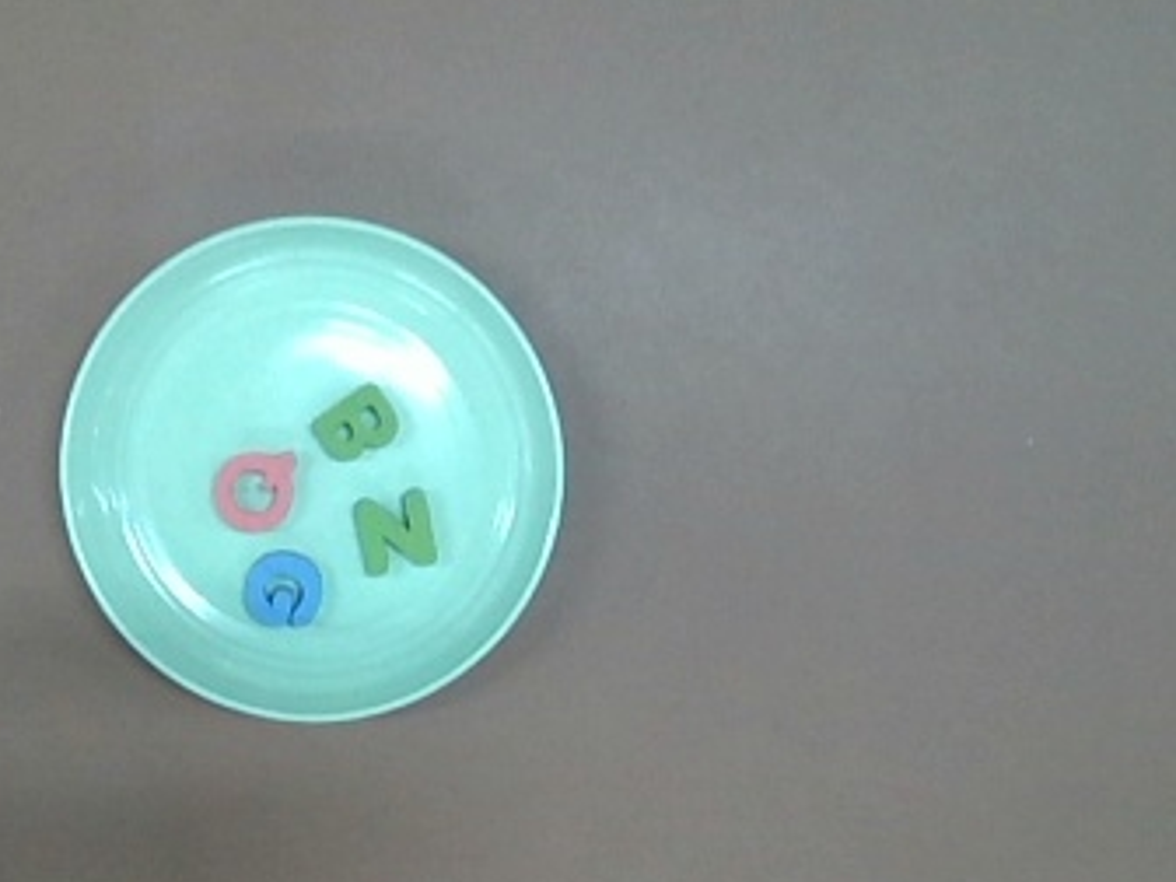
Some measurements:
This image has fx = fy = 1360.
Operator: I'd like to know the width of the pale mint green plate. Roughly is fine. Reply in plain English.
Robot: Something like 197 millimetres.
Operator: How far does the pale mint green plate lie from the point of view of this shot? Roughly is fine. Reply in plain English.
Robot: 544 millimetres from the camera.
